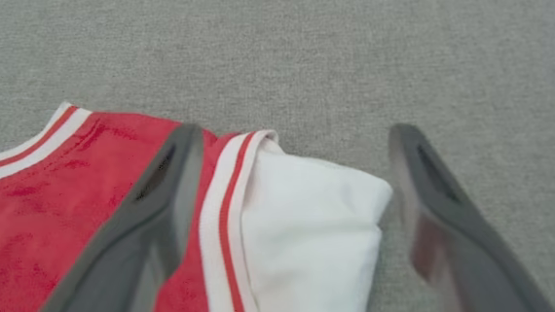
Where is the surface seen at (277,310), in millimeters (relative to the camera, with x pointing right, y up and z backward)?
(0, -50, -161)

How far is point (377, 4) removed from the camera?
10.18 inches

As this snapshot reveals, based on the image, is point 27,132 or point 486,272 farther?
point 27,132

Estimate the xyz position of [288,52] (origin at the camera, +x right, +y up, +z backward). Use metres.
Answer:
(0.005, 0.054, -0.242)

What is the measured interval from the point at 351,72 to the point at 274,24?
55 millimetres

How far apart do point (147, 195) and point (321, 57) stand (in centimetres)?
16.7

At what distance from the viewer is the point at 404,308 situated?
6.69 inches

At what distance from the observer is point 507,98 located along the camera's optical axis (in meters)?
0.21

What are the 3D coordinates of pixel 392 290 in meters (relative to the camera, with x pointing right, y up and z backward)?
(0.041, -0.048, -0.173)

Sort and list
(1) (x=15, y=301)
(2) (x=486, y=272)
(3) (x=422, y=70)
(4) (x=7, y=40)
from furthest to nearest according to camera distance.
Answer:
(4) (x=7, y=40) → (3) (x=422, y=70) → (1) (x=15, y=301) → (2) (x=486, y=272)

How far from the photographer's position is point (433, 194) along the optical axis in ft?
0.28

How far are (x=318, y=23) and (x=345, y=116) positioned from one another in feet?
0.22

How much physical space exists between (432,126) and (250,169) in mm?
85

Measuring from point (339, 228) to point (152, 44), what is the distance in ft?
0.51

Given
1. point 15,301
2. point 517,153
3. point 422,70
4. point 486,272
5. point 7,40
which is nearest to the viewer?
point 486,272

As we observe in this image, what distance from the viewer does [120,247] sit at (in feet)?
0.26

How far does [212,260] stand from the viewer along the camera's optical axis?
17.1 cm

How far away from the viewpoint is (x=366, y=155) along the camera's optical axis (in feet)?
0.67

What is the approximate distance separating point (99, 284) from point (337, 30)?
20.4cm

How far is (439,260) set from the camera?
0.08 m

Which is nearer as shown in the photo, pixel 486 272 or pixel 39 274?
pixel 486 272

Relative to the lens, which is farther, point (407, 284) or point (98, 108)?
point (98, 108)

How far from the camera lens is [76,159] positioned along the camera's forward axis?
20.8cm
